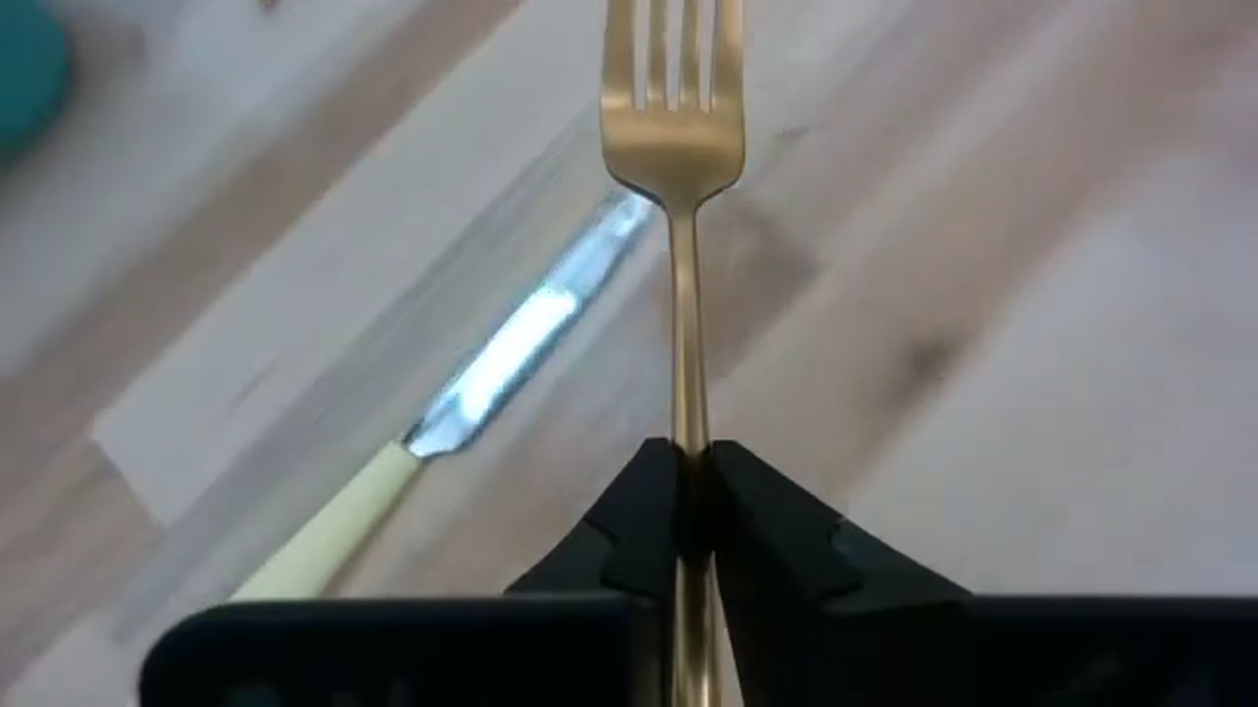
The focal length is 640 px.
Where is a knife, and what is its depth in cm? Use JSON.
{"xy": [317, 552], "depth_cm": 17.9}
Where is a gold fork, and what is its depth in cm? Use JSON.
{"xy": [675, 146], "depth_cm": 11.7}
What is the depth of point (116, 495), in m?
0.191
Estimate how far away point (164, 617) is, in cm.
18.1
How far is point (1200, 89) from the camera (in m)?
0.176
